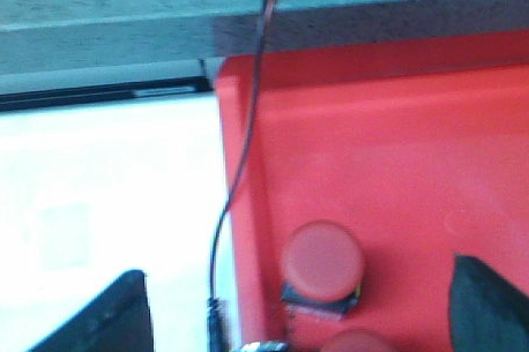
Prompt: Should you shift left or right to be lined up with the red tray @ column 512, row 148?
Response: For the red tray @ column 512, row 148, it's right.

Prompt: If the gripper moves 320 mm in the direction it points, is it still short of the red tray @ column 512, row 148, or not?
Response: no

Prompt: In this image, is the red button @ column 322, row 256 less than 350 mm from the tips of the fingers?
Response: yes

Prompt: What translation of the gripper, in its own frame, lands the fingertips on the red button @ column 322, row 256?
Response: You'd move 9 mm to the right, 65 mm down and 128 mm forward.

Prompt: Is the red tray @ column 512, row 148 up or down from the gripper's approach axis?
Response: To aim directly at the red tray @ column 512, row 148, the end effector must shift, in its own frame, down.

